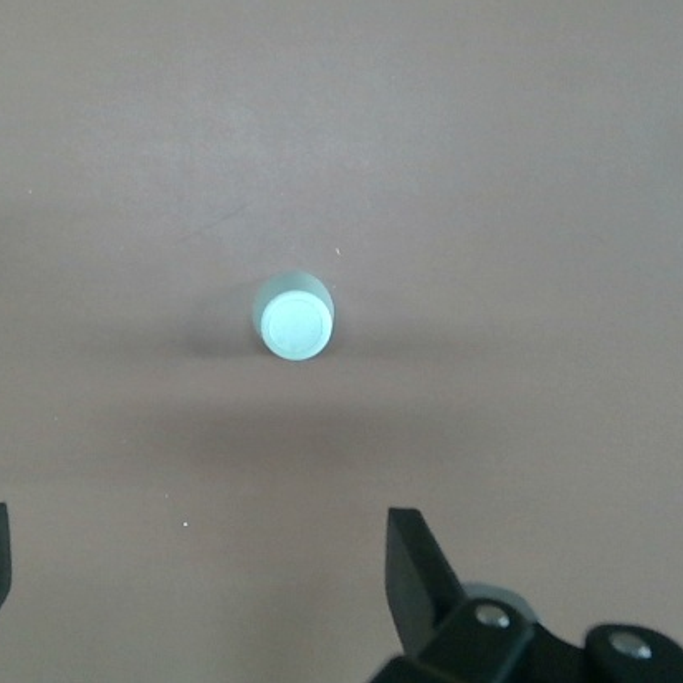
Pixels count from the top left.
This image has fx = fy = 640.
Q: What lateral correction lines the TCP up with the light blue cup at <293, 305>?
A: For the light blue cup at <293, 305>: 5.0 cm right.
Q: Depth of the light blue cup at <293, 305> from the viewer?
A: Roughly 49.7 cm from the viewpoint.
